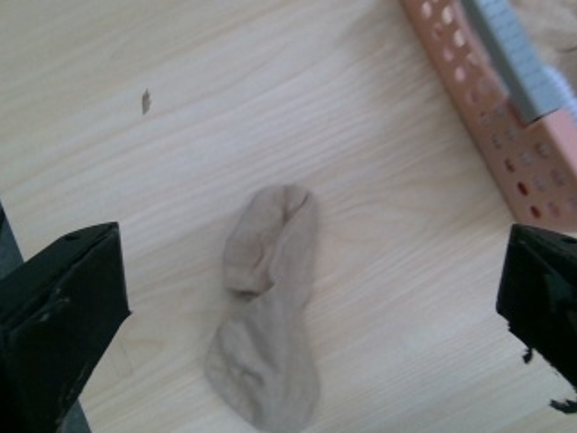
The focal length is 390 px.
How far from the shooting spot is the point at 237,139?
250 millimetres

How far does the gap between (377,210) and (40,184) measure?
0.708ft

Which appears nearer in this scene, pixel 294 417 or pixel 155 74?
pixel 294 417

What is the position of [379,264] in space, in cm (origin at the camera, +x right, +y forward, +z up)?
(5.5, 24.1, -2.9)

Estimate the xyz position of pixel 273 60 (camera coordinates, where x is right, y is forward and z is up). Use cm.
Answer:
(-1.0, 25.7, 10.3)

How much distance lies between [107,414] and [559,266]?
0.812 feet

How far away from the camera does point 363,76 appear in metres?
0.255

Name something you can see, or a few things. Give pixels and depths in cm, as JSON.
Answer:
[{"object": "sock", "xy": [267, 305], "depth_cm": 23.7}]

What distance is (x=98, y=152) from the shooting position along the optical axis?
0.249m

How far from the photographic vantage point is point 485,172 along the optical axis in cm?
24.8

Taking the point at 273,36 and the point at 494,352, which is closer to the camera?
the point at 494,352

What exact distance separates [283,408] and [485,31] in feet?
0.724

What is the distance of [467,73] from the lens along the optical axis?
22.2 centimetres

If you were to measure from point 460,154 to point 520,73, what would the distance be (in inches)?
3.32

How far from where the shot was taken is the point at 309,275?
24.0 centimetres

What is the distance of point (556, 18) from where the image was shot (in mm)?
234

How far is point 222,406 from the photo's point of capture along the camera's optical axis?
0.230m

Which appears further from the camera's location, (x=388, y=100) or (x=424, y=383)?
(x=388, y=100)
